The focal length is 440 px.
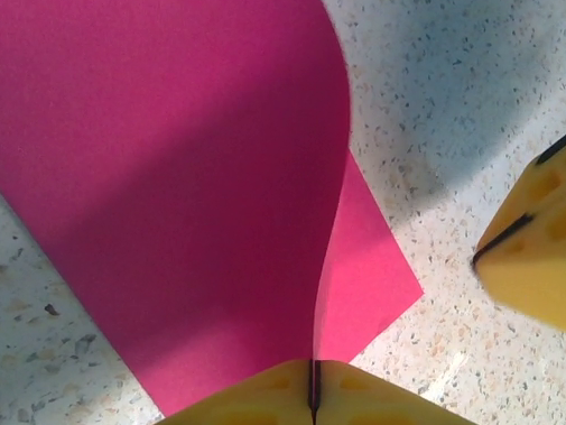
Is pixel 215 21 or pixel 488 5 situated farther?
pixel 488 5

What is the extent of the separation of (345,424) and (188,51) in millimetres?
108

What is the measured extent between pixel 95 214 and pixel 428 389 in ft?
0.448

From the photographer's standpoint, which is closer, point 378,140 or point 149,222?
point 149,222

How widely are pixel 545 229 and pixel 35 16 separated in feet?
0.458

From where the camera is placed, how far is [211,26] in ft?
0.432

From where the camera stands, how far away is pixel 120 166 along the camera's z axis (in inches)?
4.72

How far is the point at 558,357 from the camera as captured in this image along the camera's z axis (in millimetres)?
205

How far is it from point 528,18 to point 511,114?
0.049 meters

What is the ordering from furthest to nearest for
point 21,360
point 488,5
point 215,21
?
point 488,5 → point 215,21 → point 21,360

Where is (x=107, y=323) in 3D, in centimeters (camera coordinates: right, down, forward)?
(-4.7, 2.9, 11.7)

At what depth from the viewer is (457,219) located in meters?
0.176

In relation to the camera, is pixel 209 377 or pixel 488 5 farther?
pixel 488 5

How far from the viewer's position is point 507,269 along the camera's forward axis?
0.113m

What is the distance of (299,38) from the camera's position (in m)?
0.145

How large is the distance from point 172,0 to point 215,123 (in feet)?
0.119

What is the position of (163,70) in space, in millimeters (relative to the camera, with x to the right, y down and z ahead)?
(-34, -40, 125)

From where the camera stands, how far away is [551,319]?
0.365 ft

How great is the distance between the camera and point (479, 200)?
18.2cm

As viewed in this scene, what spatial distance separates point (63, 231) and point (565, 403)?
0.780 feet

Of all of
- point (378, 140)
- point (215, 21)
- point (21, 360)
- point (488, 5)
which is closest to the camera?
point (21, 360)

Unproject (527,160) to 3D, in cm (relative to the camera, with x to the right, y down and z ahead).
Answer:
(11.4, -2.4, 19.7)

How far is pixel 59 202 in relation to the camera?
0.372ft
